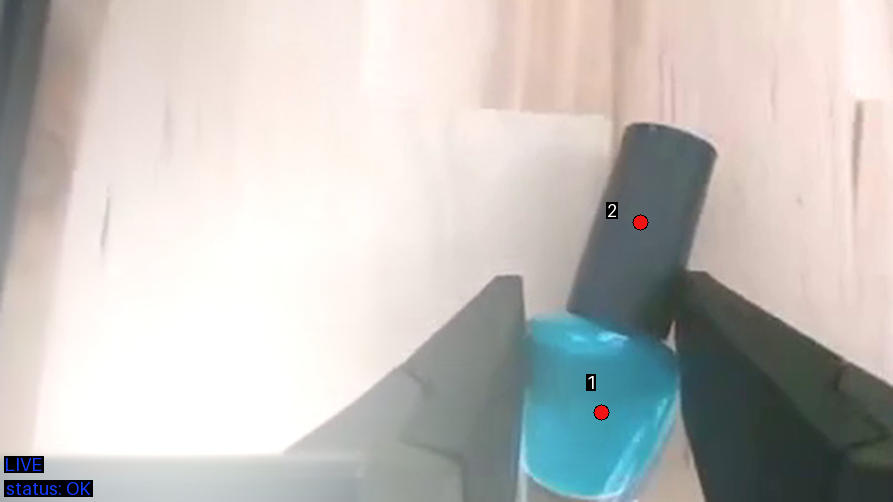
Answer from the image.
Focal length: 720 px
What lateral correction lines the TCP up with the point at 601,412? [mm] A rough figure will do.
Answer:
Left 2 millimeters
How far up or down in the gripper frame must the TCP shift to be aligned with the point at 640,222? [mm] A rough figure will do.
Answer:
Up 16 millimeters
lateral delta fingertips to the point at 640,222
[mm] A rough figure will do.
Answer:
Right 4 millimeters
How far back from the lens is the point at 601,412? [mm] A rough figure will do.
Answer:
90 millimeters
